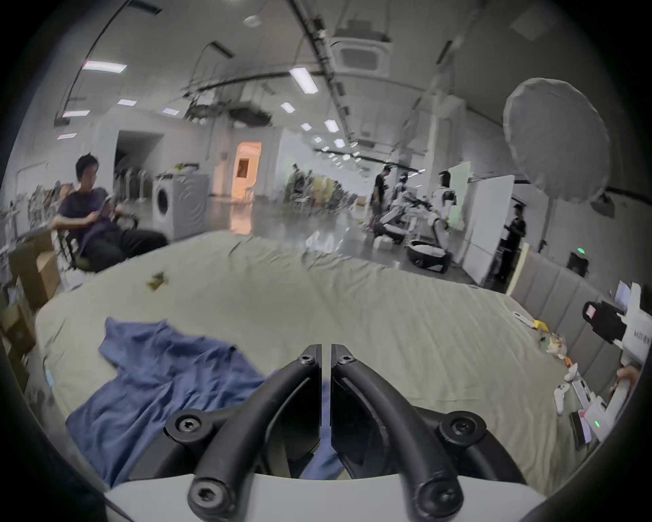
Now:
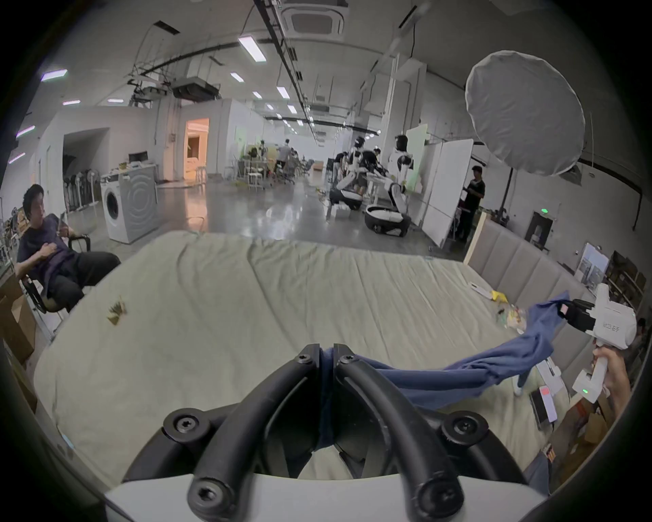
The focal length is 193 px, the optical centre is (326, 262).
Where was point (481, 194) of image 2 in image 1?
[522, 233]
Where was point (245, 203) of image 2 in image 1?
[289, 226]
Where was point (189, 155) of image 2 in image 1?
[239, 175]
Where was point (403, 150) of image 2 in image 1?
[447, 186]
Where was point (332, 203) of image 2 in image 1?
[376, 235]
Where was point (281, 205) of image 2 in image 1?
[324, 232]
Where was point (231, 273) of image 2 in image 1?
[285, 271]
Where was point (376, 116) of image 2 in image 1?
[419, 154]
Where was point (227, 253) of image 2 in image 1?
[280, 255]
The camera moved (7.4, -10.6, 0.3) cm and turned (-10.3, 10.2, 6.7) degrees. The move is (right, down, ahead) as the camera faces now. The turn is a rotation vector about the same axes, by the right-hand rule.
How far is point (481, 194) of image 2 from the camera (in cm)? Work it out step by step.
Same point in image 1: (522, 233)
Lens distortion: too large to triangulate
Estimated depth ≈ 299.7 cm
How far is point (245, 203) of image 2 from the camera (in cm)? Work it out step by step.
Same point in image 1: (289, 226)
Lens distortion: too large to triangulate
Estimated depth ≈ 348.8 cm
